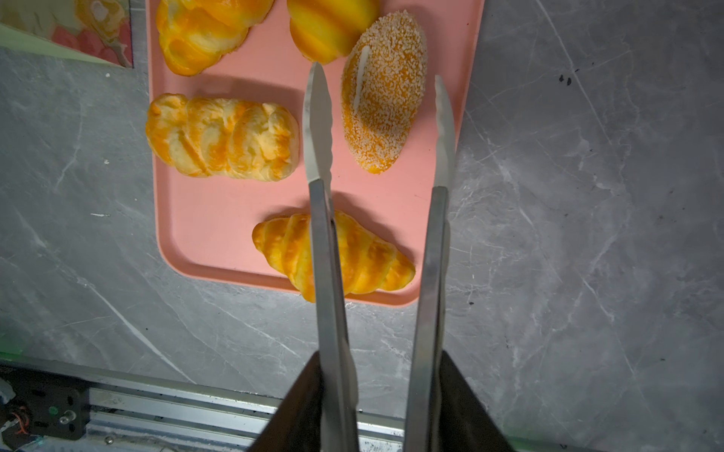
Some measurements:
> How far is it, along the gripper's heading, from the fingertips to the pink tray at <219, 227>?
0.161 m
> The gripper needs to line up with the pink tray at <219, 227>; what side-to-side move does that take?
left: 0.156 m
